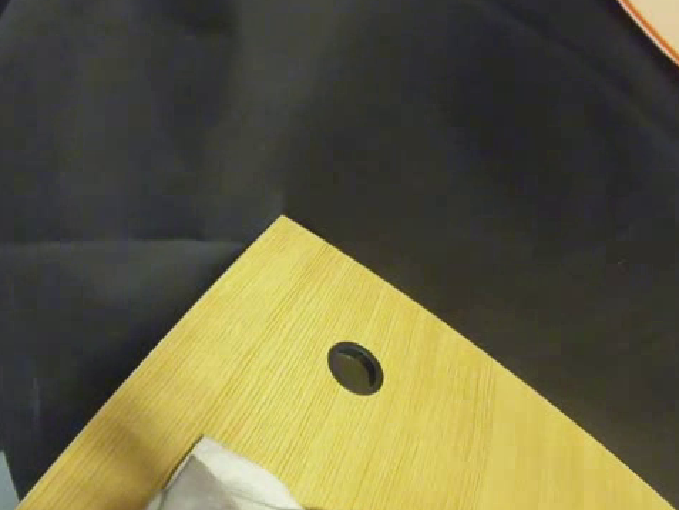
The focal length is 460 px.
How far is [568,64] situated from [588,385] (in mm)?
419

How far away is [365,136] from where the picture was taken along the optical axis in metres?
0.41

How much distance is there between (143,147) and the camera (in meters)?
0.41

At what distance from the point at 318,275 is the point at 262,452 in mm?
258

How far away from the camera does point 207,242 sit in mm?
531

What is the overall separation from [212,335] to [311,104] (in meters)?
0.26

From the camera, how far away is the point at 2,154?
12.67 inches

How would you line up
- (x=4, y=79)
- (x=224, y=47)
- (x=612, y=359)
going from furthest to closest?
1. (x=612, y=359)
2. (x=224, y=47)
3. (x=4, y=79)

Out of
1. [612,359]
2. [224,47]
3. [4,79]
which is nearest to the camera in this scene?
[4,79]

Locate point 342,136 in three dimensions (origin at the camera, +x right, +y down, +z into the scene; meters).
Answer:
(0.006, -0.130, 0.424)

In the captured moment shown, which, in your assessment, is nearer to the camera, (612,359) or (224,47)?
(224,47)

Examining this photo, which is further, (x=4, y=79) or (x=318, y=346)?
(x=318, y=346)

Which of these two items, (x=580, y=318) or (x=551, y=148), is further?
(x=580, y=318)

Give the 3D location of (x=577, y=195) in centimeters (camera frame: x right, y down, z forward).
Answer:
(21.1, -7.0, 36.5)

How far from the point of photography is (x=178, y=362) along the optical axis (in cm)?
33.3

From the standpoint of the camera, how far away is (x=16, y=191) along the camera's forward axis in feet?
1.17

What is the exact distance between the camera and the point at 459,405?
1.529ft

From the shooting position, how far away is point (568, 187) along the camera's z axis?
1.196 feet

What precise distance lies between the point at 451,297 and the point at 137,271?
0.37 m

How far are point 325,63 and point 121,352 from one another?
0.46 meters

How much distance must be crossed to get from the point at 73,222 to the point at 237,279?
19.0 cm

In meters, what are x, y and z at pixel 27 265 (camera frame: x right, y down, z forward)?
(-0.333, -0.004, 0.412)

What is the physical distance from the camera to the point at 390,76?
0.36 meters
